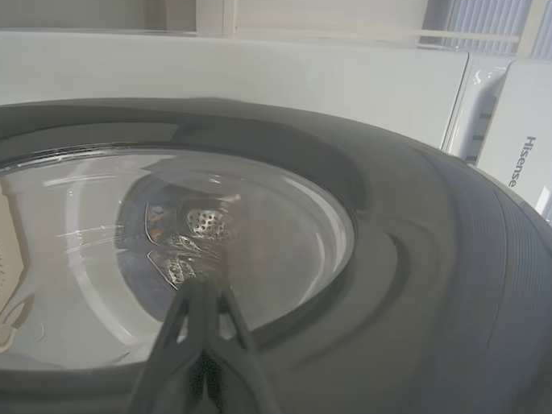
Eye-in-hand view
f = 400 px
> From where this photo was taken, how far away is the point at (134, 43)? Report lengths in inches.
16.2 in
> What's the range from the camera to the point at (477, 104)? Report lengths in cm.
38.2 cm
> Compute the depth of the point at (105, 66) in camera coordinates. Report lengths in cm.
43.0 cm
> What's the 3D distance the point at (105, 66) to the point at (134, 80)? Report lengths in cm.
3.9 cm
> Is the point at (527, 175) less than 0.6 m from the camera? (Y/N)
Y
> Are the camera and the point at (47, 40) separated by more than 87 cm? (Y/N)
N
